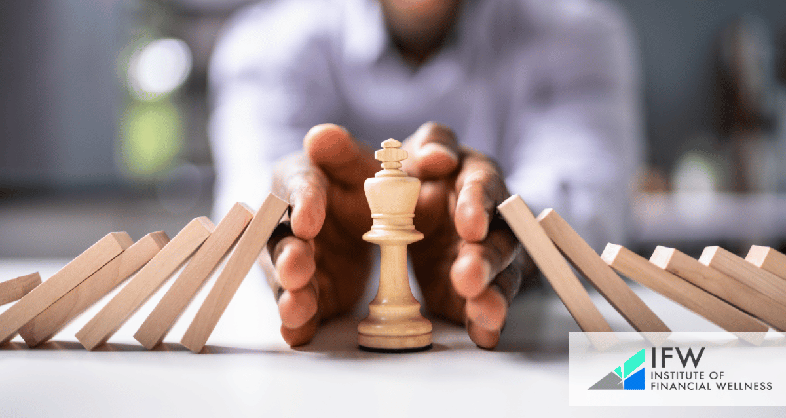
Estimate how far from the lens the falling domino at pixel 684,294 is.
I'd say 296 millimeters.
Please report the distance between the lens and the white chess king at pixel 392,243.
I'd say 304 millimeters.
What depth would a depth sensor at the camera report for pixel 594,285?
About 290 millimeters.
From this vantage point, how far off is pixel 147,347?
Roughly 304 millimeters.
Report the depth value at pixel 735,287.
About 302 millimeters.
the camera and pixel 709,301 more than 400 millimeters apart? Write 1 for yes and 0 for no.
0
